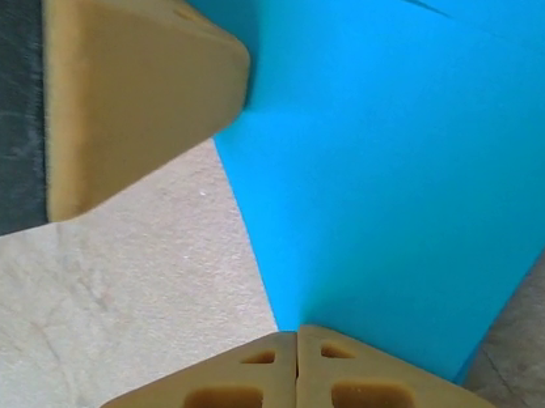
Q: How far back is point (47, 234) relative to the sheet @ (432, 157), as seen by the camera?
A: Around 3.5 inches.
